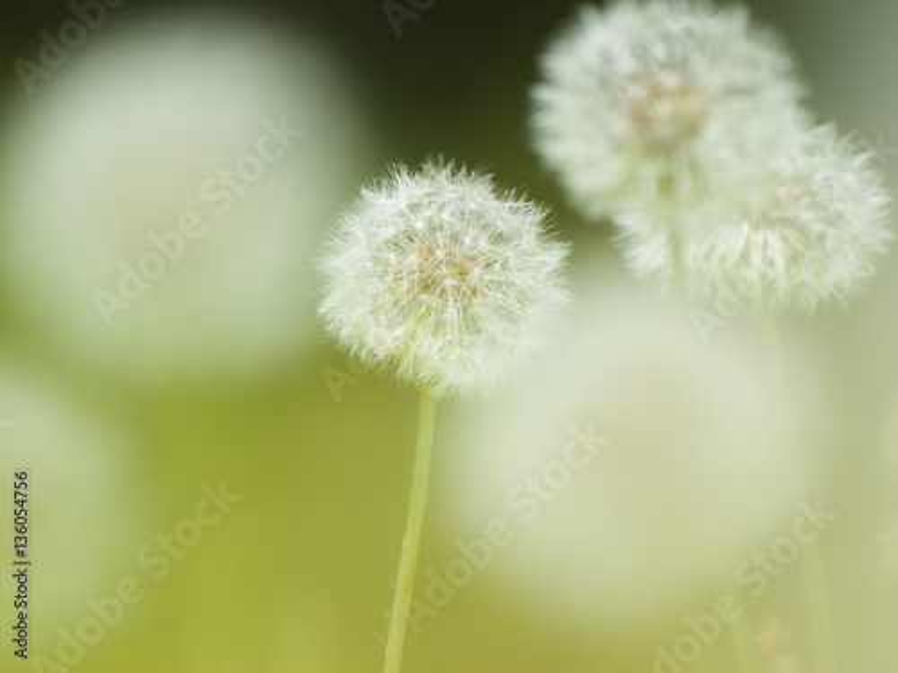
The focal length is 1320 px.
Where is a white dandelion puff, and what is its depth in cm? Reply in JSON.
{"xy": [442, 279], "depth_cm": 23.2}
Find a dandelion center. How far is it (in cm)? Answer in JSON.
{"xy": [665, 112], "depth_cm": 21.7}
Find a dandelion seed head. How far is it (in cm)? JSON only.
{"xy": [780, 230], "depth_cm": 22.9}
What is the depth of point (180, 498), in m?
0.246
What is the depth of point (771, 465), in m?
0.231
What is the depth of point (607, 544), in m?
0.234
